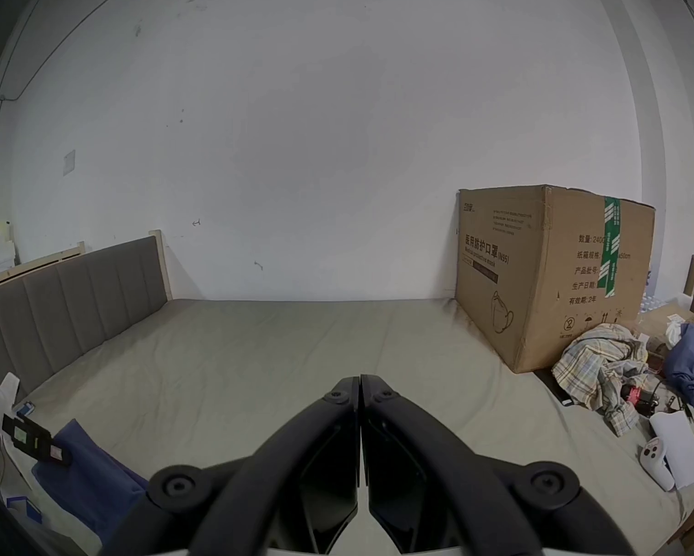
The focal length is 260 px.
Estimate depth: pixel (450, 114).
93.2 centimeters
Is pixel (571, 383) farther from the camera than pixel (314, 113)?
no
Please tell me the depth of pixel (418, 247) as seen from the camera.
111.9 centimeters
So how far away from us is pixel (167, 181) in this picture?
111.3 centimeters
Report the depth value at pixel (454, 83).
88.3 centimeters
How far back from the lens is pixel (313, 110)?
98.0 centimeters
